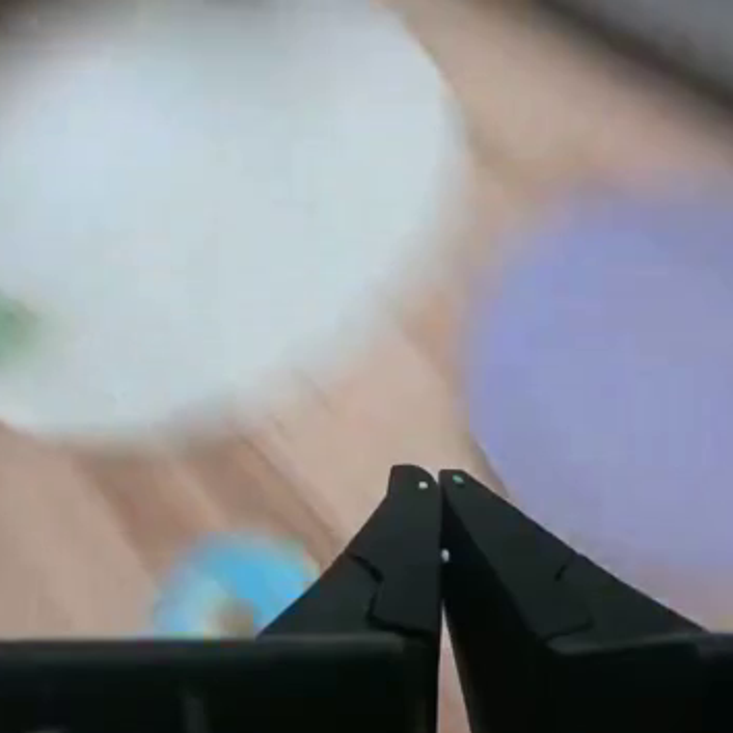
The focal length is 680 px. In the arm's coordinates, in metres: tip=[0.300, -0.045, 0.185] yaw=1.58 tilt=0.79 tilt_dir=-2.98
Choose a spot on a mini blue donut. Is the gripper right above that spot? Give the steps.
Mini blue donut: pixel (248, 572)
Spot straight below the gripper: (459, 611)
Gap right in the picture ≈ -0.090 m
Gap up in the picture ≈ 0.015 m
Picture right, in the arm's axes = (cos(yaw), sin(yaw)) = (cos(1.58), sin(1.58)) = (-0.009, 1.000)
Picture up, in the arm's axes = (-sin(yaw), cos(yaw)) = (-1.000, -0.009)
Move = gap right × picture right + gap up × picture up = -0.090 × (-0.009, 1.000) + 0.015 × (-1.000, -0.009) = (-0.014, -0.090) m
Target = tip + move = (0.300, -0.045) + (-0.014, -0.090) = (0.286, -0.135) m
Distance to move = √((-0.014)² + (-0.090)²) = 0.091 m
Lined up (within 0.02 m)? 0.091 ≥ 0.02, so no
